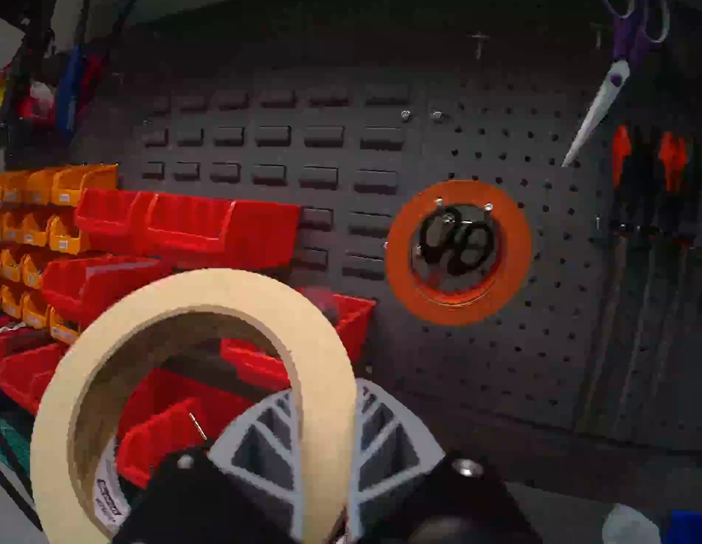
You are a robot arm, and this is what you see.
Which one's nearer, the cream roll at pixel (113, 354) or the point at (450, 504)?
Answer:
the point at (450, 504)
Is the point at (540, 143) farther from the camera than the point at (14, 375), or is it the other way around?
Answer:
the point at (14, 375)
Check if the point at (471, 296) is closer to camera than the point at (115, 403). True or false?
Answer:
false
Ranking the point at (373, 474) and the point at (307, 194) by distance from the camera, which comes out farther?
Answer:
the point at (307, 194)
